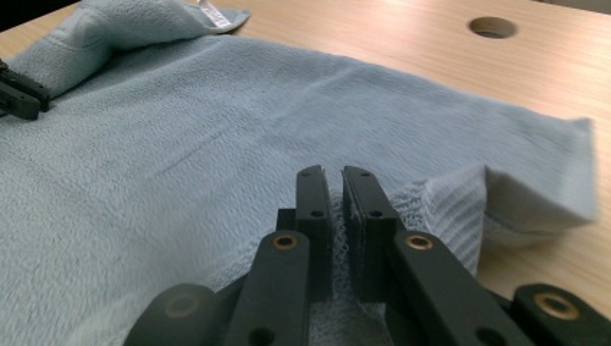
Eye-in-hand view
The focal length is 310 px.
For my depth test, please say which of the spot at pixel column 88, row 245 and the towel located at column 180, row 144 is the farther object.
The towel located at column 180, row 144.
Find the distance between the spot at pixel column 98, row 30 and the camera.
31.4 cm.
Does the spot at pixel column 38, row 191 appear closer to the camera than the spot at pixel column 307, row 29 in this picture? Answer yes or no.
Yes.
Depth reading at the spot at pixel column 551, row 84?
27.4 cm.
How far off is the spot at pixel column 382, row 59 from whoever took this picture?
31.8 cm.
How far from the camera would you say the spot at pixel column 549, row 330 is?
4.8 cm.
